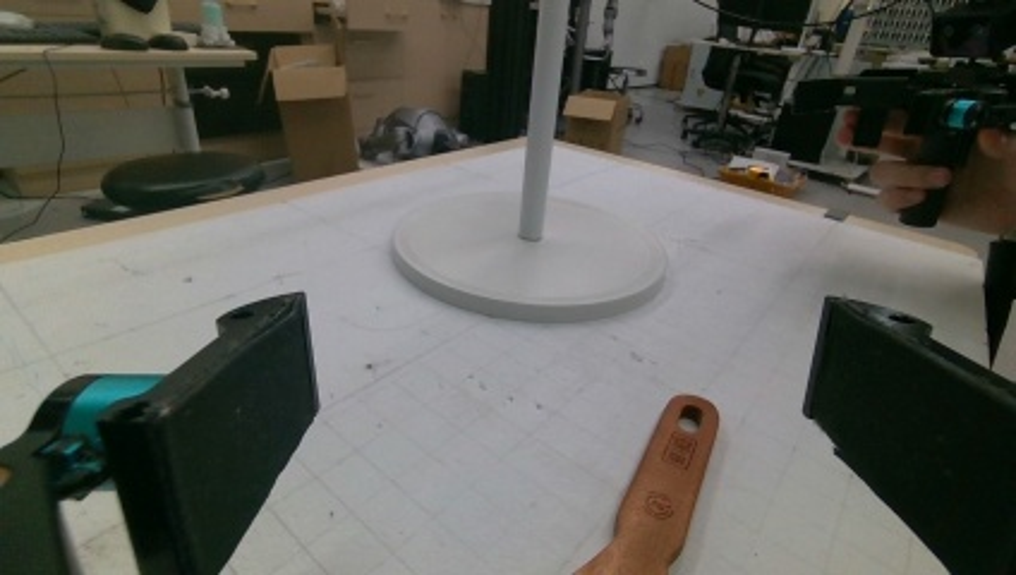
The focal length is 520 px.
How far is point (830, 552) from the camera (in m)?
0.194
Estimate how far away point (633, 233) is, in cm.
42.9
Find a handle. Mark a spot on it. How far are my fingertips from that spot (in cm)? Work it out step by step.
Where the fingertips would meet: at (552, 322), depth ≈ 11.4 cm
Handle: at (669, 475), depth ≈ 21.0 cm
Forward = object depth − fingertip depth = 21.0 − 11.4 = 9.6 cm
Right of the fingertips ≈ 5.6 cm
Down from the fingertips ≈ 6.8 cm
Straight-line distance = √(forward² + right² + down²) = √(9.6² + 5.6² + 6.8²) = 13.0 cm
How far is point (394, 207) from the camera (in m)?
0.474
